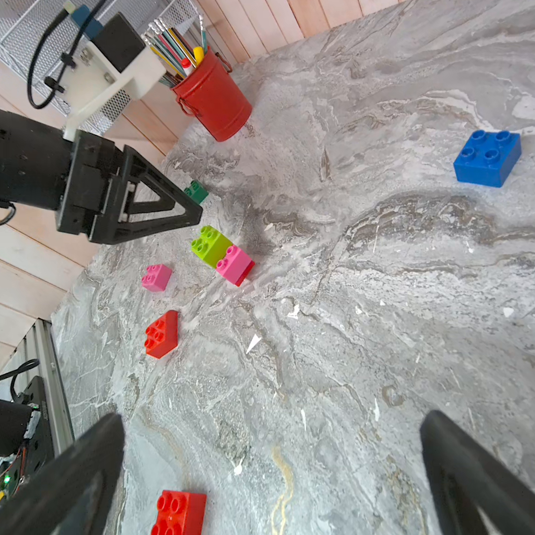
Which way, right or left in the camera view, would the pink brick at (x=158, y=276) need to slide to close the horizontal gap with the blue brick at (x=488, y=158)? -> Right
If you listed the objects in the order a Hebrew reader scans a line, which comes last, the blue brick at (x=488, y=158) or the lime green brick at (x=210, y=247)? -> The lime green brick
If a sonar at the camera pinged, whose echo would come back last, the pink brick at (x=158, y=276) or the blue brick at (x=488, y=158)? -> The pink brick
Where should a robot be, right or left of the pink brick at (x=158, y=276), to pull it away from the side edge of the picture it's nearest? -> Right
